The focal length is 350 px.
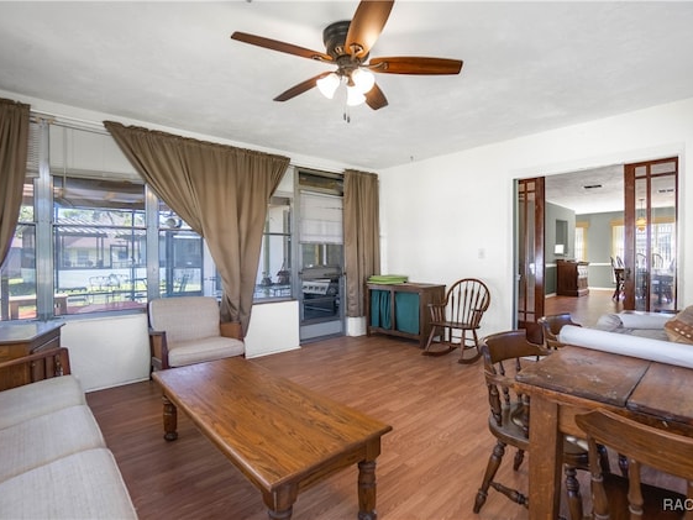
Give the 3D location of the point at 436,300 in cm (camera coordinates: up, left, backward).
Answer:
(-55, -121, -465)

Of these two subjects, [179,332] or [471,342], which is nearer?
[179,332]

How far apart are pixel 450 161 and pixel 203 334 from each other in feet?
12.2

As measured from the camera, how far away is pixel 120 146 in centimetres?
339

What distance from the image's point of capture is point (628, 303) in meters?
3.52

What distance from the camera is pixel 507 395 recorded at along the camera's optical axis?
161cm

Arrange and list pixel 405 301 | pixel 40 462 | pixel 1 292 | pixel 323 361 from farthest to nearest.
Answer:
pixel 405 301, pixel 323 361, pixel 1 292, pixel 40 462

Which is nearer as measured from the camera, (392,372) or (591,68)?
(591,68)

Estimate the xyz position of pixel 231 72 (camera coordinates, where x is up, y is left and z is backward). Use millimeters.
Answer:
(1381, 841, -2618)

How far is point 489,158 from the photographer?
433 cm

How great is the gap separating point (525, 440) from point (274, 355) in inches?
131

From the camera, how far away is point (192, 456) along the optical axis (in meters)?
2.16

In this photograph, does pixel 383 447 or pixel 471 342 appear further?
pixel 471 342

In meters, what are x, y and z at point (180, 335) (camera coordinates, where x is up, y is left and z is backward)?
(-0.71, 1.55, -3.36)

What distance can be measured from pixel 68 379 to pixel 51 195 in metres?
1.88

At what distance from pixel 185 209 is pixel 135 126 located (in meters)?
0.89

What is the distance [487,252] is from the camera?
4388 millimetres

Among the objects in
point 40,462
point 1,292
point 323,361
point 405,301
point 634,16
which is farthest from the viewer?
point 405,301

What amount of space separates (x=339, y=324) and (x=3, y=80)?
421 cm

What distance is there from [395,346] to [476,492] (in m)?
2.82

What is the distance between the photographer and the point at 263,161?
4.25 m

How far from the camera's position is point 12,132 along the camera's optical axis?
2.91 metres

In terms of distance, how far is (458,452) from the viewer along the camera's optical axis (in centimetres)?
212
